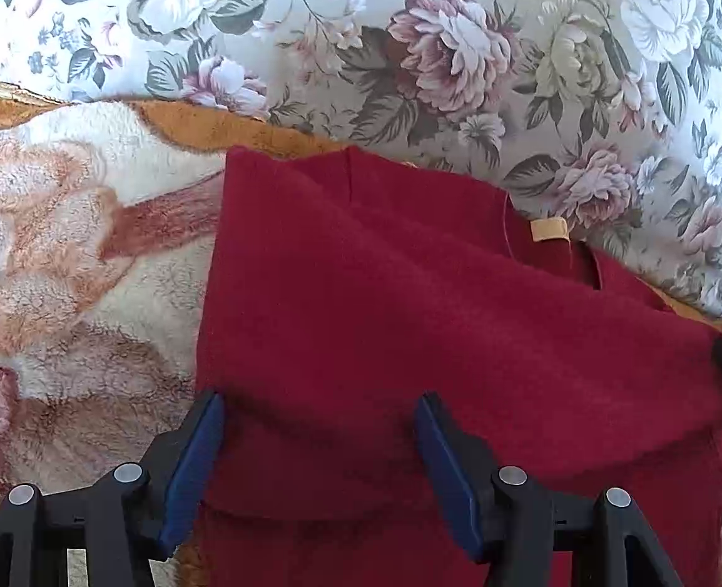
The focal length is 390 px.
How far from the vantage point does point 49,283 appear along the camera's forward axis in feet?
0.410

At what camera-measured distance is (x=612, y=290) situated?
247 mm

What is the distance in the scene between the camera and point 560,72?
20.1cm

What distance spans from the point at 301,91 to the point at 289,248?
0.137 m

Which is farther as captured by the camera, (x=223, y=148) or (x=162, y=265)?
(x=223, y=148)

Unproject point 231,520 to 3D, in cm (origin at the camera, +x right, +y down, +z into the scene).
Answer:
(-4.0, 7.4, 10.4)

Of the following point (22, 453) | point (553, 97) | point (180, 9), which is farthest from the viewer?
point (553, 97)

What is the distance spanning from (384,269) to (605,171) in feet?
0.733

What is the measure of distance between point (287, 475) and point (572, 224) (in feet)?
0.921

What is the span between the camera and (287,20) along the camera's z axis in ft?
0.611

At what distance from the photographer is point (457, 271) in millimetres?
164

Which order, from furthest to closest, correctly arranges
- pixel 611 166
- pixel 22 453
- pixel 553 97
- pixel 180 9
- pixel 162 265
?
1. pixel 611 166
2. pixel 553 97
3. pixel 180 9
4. pixel 162 265
5. pixel 22 453

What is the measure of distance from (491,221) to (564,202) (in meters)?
0.089

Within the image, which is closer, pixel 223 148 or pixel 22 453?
pixel 22 453

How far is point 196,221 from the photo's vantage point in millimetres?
170

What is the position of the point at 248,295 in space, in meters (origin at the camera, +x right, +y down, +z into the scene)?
(-0.039, 0.000, 0.130)

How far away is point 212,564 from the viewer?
0.095 meters

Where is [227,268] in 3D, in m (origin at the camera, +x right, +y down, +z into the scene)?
(-0.049, -0.010, 0.135)

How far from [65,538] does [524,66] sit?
29.9cm

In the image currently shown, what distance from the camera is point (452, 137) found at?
0.777 ft

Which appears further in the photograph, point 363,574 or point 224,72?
point 224,72

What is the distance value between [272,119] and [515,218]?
0.577 feet

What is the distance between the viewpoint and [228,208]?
14.7 cm
